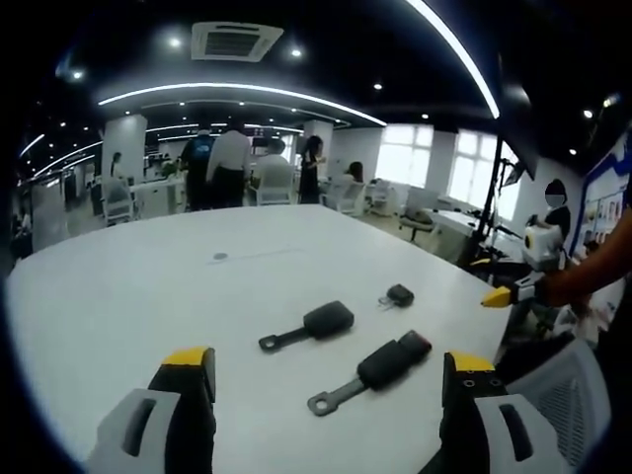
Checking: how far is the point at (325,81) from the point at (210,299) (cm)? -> 520.8
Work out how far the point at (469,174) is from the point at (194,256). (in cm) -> 541.1
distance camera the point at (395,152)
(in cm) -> 523.5
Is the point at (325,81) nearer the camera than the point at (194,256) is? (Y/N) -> N.
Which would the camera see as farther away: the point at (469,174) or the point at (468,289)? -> point at (469,174)
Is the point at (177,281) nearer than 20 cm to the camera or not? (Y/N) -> N.
